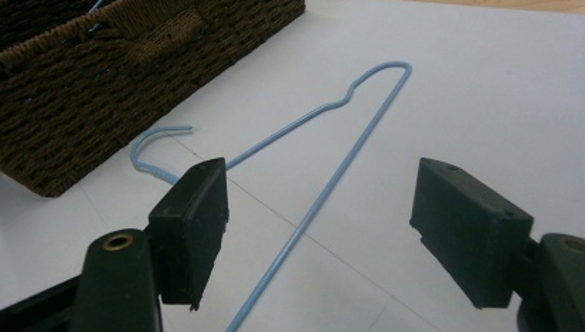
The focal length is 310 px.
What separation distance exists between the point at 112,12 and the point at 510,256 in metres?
0.314

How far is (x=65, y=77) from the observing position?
0.839 ft

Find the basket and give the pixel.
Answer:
(99, 87)

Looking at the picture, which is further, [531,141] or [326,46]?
[326,46]

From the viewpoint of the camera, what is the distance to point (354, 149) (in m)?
0.233

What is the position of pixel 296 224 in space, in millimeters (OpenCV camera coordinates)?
(3, 39, 204)

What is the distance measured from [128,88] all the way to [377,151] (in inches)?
9.50

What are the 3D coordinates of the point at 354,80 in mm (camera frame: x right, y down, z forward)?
(58, -80, 288)

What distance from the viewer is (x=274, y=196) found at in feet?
0.737

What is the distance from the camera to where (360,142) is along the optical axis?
9.26 inches

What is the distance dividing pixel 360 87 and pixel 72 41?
9.61 inches

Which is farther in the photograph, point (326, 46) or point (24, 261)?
point (326, 46)

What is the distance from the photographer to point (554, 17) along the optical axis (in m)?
0.270

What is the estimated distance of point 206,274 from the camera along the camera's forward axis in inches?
3.17

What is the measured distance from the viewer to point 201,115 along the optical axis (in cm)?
31.6

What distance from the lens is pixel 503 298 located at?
72 mm

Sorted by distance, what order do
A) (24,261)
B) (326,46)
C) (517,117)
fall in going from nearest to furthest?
(517,117)
(24,261)
(326,46)

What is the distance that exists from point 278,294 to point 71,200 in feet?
0.739
